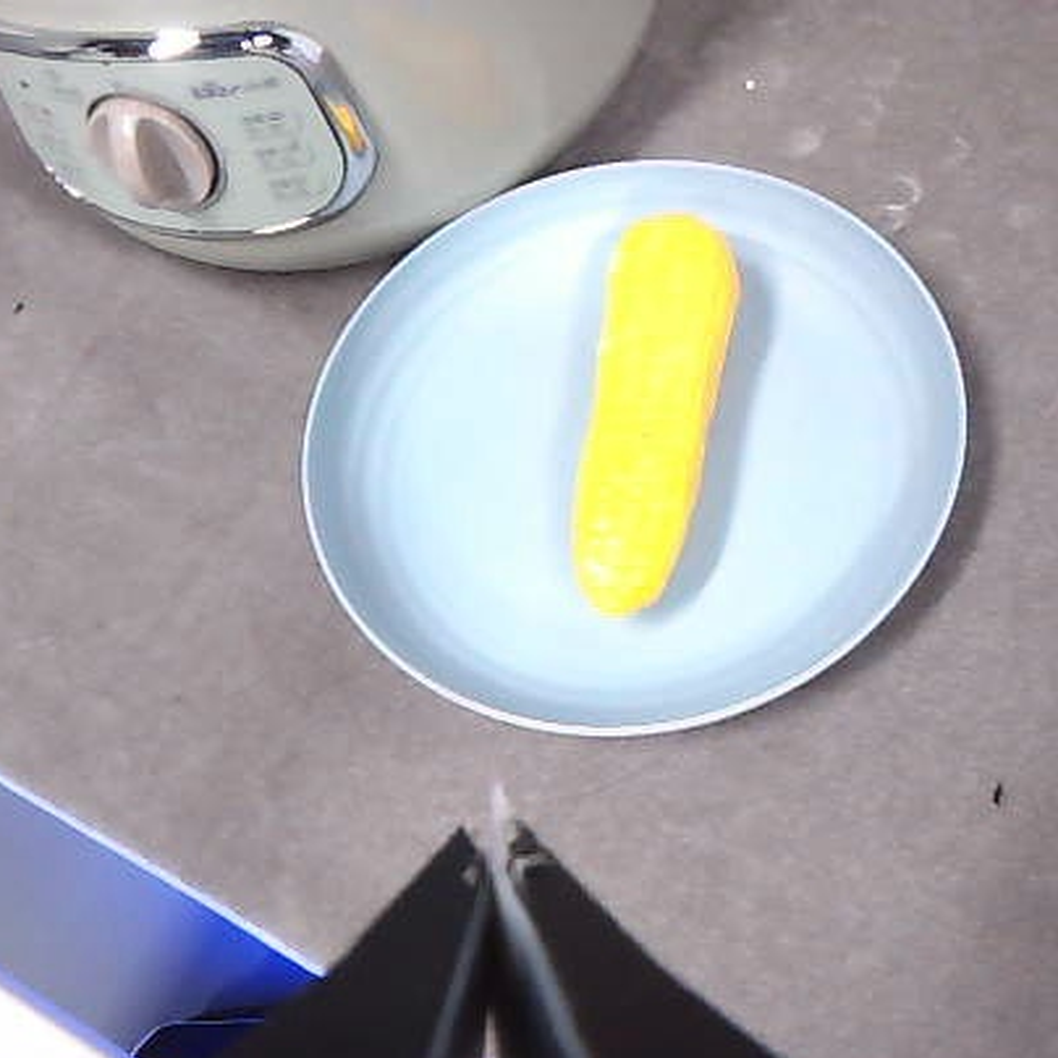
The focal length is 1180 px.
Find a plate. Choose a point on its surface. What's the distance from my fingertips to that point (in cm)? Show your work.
Where the fingertips would meet: at (494, 852), depth ≈ 13.4 cm
Plate: at (420, 446), depth ≈ 39.3 cm
Forward = object depth − fingertip depth = 39.3 − 13.4 = 25.9 cm
Right of the fingertips ≈ -2.5 cm
Down from the fingertips ≈ -8.5 cm
Straight-line distance = √(forward² + right² + down²) = √(25.9² + (-2.5)² + (-8.5)²) = 27.4 cm
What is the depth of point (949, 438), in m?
0.337
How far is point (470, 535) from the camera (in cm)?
37.7
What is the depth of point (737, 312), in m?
0.388
